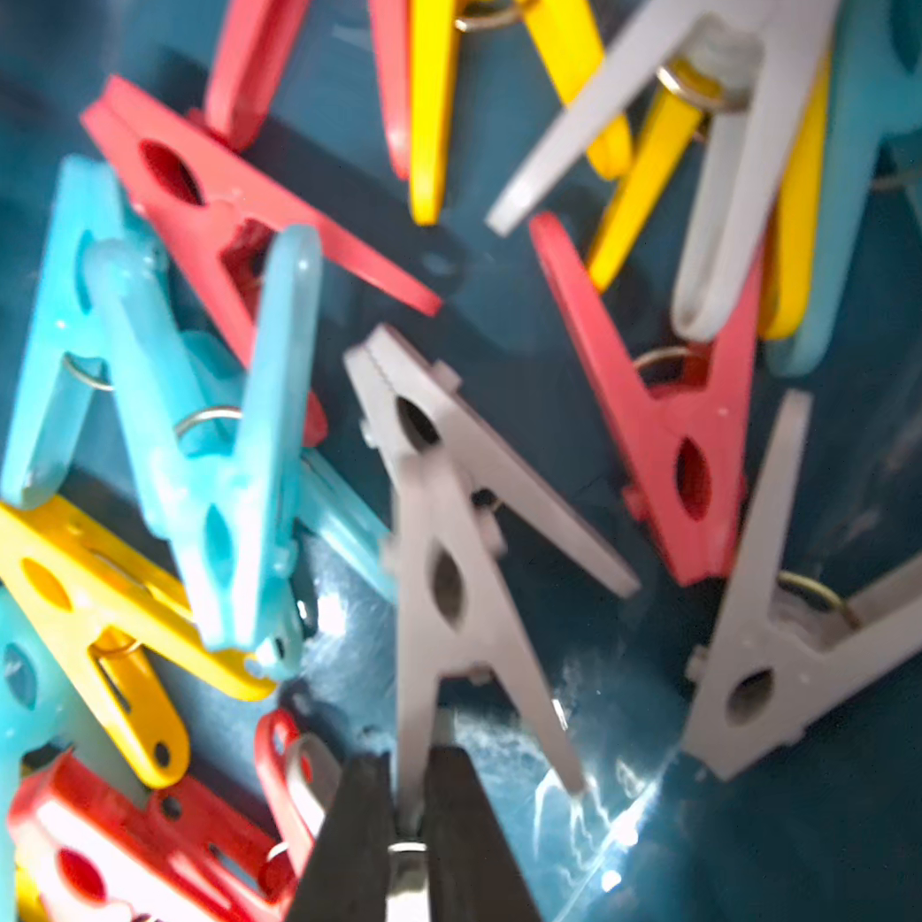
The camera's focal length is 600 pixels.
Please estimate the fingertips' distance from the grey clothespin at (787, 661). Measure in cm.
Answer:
Around 6 cm to the grey clothespin at (787, 661).
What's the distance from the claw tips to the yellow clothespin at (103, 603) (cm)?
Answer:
Approximately 6 cm.
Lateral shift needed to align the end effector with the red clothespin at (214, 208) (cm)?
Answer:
It's 3 cm left.
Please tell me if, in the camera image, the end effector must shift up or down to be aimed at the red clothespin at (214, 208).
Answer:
I'd say up.
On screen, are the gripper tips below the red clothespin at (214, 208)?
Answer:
Yes.
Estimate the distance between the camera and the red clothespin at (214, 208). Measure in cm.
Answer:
I'd say 9 cm.
